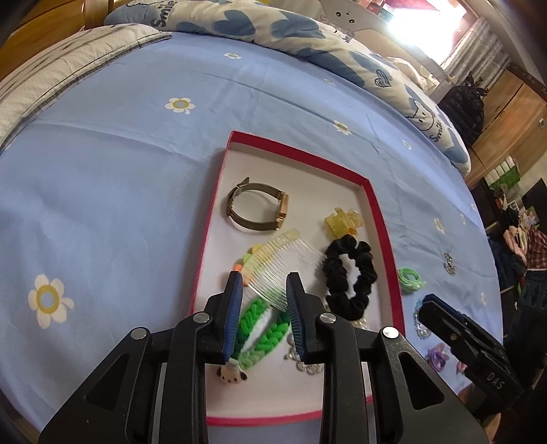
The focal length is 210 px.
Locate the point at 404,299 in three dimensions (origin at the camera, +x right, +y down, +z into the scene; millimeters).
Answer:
(192, 102, 229)

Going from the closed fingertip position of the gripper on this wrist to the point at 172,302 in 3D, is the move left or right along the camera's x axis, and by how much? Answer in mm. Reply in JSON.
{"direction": "left", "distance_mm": 70}

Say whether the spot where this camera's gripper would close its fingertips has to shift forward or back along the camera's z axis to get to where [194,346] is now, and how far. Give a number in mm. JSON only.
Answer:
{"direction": "back", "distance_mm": 70}

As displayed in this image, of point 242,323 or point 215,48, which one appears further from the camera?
point 215,48

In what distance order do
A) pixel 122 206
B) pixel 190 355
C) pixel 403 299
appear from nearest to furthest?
pixel 190 355, pixel 122 206, pixel 403 299

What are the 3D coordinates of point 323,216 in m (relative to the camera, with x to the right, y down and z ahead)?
(0.071, -0.010, 0.247)

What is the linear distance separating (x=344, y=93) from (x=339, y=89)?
2.0 cm

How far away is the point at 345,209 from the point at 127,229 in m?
0.258

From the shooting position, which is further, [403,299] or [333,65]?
[333,65]

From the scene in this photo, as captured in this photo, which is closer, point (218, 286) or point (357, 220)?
point (218, 286)

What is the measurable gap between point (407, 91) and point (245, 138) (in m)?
0.921

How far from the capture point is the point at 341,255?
0.226m

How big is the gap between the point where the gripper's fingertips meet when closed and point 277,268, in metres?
0.056

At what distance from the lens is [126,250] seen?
150mm

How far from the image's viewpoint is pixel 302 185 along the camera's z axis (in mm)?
261

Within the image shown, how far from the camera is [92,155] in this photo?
176 mm

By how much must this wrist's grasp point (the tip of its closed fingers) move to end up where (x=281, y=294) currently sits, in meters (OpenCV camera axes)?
(0.015, 0.023, 0.040)

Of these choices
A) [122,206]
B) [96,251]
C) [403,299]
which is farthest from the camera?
[403,299]

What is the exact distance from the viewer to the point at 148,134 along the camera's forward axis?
0.717 feet

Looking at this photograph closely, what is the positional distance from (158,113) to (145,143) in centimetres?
7.0

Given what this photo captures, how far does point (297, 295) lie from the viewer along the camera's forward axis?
0.095 meters

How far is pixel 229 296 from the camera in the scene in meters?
0.092

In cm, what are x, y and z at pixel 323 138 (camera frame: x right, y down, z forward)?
(10.5, -15.3, 34.1)

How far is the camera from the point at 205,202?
0.659 feet

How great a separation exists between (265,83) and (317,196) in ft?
0.996

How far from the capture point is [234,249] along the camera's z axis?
187mm

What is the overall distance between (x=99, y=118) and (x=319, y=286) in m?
0.359
